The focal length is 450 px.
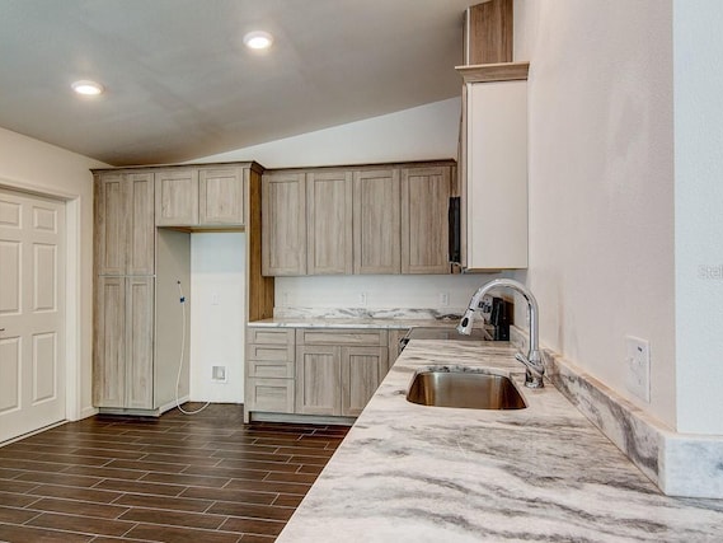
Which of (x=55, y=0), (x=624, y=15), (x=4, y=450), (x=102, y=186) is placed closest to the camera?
(x=624, y=15)

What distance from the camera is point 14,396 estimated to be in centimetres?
362

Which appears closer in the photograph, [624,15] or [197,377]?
[624,15]

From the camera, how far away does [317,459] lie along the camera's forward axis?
10.5 ft

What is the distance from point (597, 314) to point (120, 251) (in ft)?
13.8

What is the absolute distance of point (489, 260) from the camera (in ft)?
7.08

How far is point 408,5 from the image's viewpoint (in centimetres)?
261

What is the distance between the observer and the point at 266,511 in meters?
2.47

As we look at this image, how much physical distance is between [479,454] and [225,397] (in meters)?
4.19

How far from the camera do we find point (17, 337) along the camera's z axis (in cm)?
364

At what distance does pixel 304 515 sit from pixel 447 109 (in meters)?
4.25

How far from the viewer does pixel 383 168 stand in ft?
13.6

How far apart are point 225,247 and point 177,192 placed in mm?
738

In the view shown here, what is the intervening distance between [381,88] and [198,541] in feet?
11.1

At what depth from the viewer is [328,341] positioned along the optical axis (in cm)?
396

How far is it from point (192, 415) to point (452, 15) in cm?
393

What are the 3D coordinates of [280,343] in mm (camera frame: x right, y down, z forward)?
(-725, 645, 4034)

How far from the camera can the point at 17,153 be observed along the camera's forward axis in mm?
3548

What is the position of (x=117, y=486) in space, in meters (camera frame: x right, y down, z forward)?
(-1.50, 1.32, 2.79)

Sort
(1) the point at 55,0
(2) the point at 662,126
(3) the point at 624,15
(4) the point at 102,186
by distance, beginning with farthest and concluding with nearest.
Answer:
(4) the point at 102,186 → (1) the point at 55,0 → (3) the point at 624,15 → (2) the point at 662,126

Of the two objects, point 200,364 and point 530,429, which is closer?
point 530,429

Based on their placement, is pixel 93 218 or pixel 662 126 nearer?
pixel 662 126

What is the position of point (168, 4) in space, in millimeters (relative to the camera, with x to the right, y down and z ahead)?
(-959, -1324, 2250)
